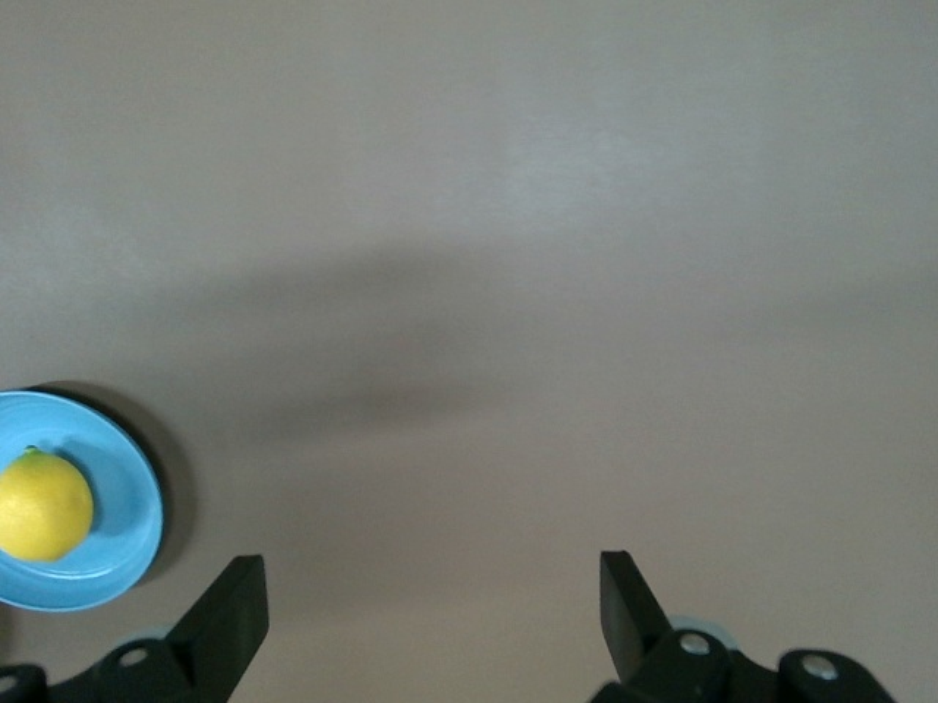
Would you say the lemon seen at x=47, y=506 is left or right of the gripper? Left.
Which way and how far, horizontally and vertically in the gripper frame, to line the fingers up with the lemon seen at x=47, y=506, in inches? Left: 12.6 in, then down: 3.6 in.
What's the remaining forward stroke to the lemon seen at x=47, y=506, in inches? 10.7 in.
